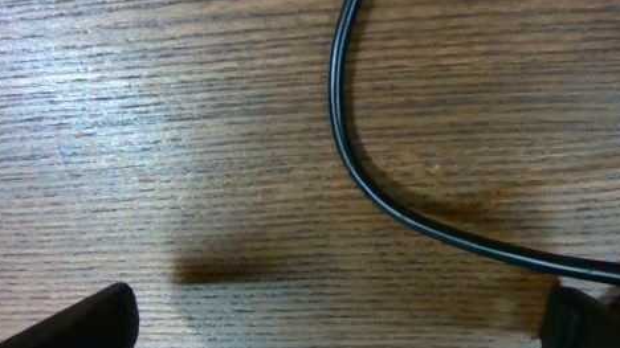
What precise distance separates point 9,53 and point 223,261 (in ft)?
0.231

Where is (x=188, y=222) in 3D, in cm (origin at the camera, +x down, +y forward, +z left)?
(1.2, 10.6, 2.9)

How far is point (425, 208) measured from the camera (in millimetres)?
95

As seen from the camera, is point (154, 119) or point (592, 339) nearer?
point (592, 339)

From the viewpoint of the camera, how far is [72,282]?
0.380 ft

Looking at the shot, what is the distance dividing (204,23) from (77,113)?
0.038 meters

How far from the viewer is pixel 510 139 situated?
0.292ft

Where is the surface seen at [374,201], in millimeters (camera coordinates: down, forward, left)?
(6, 95, -14)

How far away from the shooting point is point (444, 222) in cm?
9.5

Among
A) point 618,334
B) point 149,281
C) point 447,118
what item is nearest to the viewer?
point 618,334

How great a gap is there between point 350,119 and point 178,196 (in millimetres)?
45

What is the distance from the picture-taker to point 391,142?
9.4cm

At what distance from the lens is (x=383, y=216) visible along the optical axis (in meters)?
0.098

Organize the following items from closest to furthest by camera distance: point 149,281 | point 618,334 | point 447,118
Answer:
point 618,334 → point 447,118 → point 149,281

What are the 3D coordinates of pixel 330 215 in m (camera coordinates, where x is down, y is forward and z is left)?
(0.009, 0.100, -0.005)

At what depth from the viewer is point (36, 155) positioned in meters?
0.110

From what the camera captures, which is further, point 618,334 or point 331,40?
point 331,40

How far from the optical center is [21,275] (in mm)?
118

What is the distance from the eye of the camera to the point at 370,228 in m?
0.099

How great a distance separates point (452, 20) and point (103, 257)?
3.94 inches

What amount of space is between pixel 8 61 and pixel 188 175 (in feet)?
0.166
